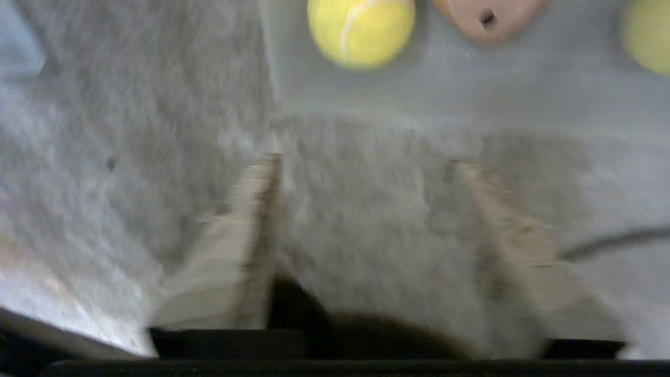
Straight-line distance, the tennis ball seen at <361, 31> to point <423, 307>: 33.8 centimetres.
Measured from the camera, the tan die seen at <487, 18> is 17.6 centimetres away.
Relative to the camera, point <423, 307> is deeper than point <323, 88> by 13.5 centimetres.
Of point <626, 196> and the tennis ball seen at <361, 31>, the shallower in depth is the tennis ball seen at <361, 31>.
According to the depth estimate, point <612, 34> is 20.1 centimetres from the camera.
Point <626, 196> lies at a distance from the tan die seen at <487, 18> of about 19.5 centimetres.
